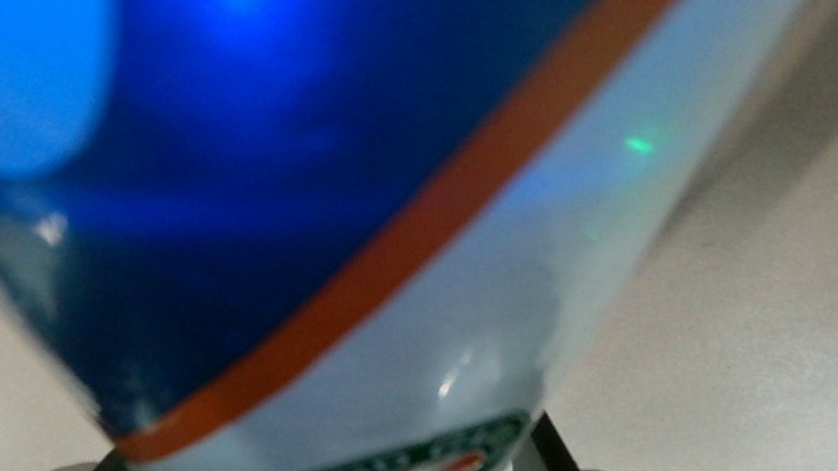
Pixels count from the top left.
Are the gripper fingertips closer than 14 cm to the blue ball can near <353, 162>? Yes.
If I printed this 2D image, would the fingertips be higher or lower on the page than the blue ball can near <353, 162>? Lower.
